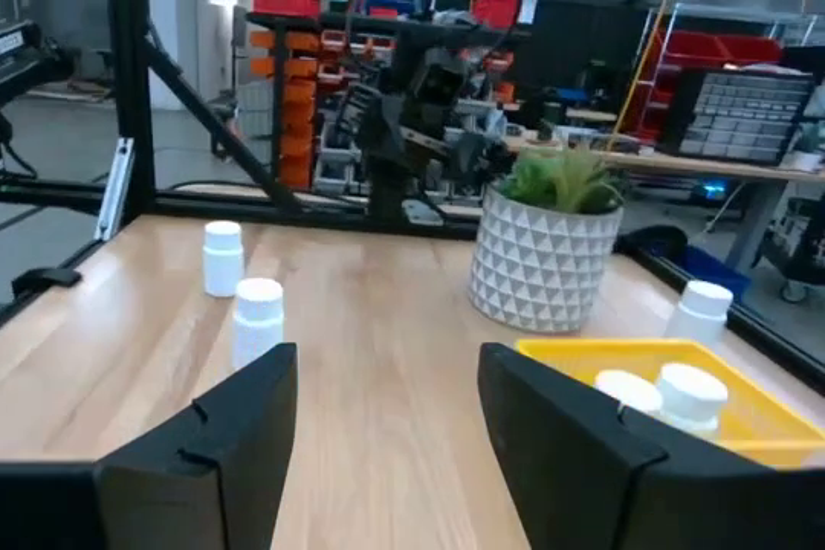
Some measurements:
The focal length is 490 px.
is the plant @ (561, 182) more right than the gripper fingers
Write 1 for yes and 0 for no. 1
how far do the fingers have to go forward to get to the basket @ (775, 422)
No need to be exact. About 0.17 m.
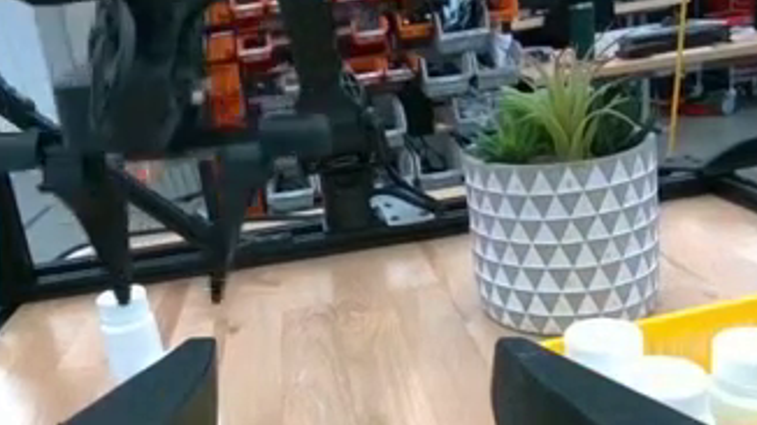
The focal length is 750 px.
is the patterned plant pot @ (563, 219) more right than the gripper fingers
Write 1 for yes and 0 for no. 1
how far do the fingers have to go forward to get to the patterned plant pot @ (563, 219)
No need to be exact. About 0.38 m.
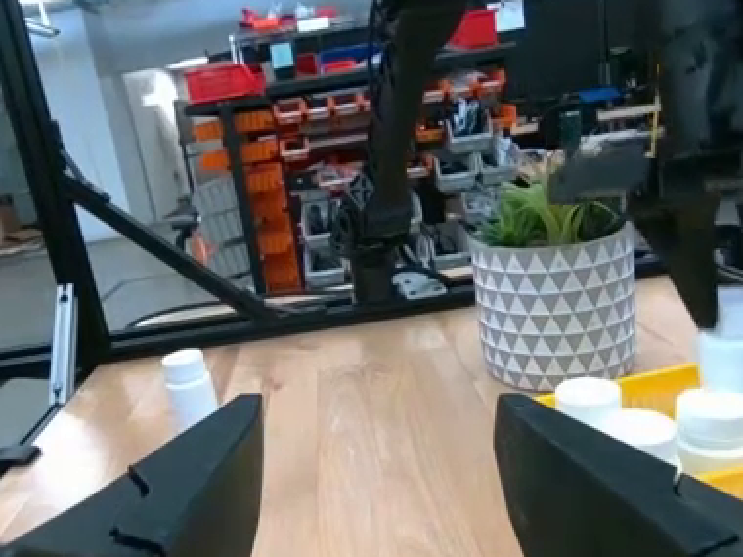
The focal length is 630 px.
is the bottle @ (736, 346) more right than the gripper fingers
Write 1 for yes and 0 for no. 1
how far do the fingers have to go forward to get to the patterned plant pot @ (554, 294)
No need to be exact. About 0.38 m.
